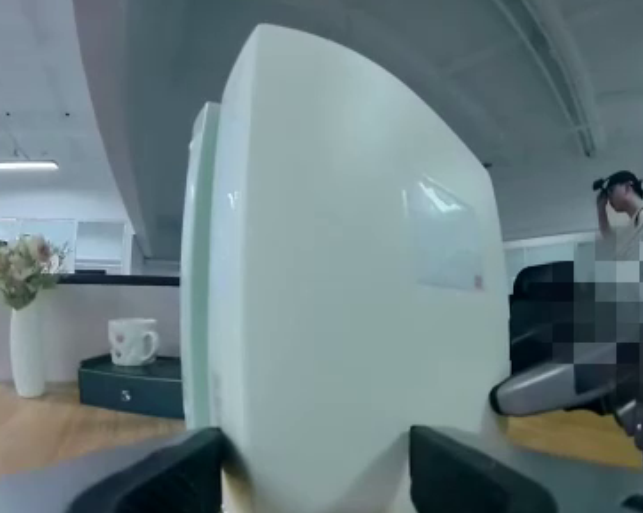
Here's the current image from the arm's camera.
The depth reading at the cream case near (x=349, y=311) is 86 millimetres.
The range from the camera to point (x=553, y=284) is 1029 millimetres.
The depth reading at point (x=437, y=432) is 73 millimetres.
